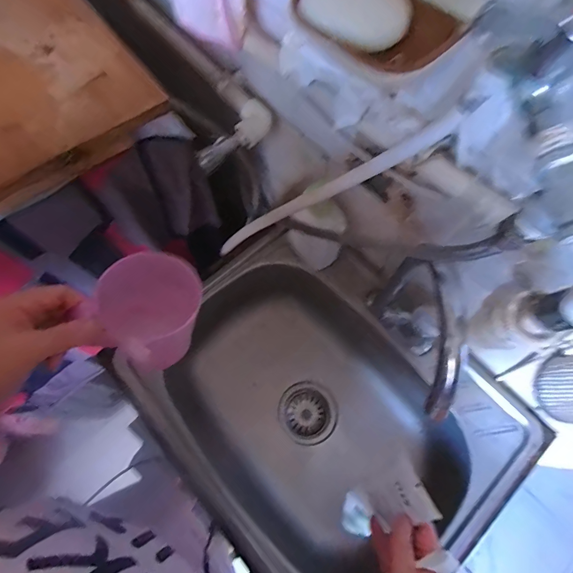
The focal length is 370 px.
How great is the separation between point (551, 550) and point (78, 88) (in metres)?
1.530

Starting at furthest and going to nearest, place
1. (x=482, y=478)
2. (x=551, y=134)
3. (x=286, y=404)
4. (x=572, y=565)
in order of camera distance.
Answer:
(x=572, y=565) → (x=286, y=404) → (x=482, y=478) → (x=551, y=134)

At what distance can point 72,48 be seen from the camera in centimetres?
44.6

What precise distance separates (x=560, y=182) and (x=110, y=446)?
1.305 metres

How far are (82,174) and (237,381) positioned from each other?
17.74 inches

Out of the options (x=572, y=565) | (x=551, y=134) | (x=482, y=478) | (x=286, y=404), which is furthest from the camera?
(x=572, y=565)

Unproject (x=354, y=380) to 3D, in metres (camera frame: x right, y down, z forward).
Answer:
(0.128, 0.176, 0.689)

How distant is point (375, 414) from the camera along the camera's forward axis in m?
0.659

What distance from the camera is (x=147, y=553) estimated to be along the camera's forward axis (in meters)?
0.303

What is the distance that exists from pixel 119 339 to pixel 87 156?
22.1cm

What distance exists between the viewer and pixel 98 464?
3.763 feet

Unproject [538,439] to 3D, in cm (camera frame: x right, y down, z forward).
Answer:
(35.7, 21.7, 51.7)

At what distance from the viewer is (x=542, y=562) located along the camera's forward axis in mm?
1041

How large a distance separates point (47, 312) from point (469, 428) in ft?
1.803

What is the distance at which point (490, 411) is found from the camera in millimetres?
540

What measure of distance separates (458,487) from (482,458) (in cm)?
5.3

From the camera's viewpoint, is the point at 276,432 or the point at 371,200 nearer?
the point at 371,200

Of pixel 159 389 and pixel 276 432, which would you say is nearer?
pixel 159 389

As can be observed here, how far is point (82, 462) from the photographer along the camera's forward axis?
1128 mm

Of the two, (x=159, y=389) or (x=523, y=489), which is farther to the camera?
(x=523, y=489)

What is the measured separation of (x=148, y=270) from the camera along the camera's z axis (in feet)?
1.150

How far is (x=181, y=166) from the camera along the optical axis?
0.536m

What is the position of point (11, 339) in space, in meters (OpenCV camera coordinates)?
(-0.201, 0.039, 0.278)
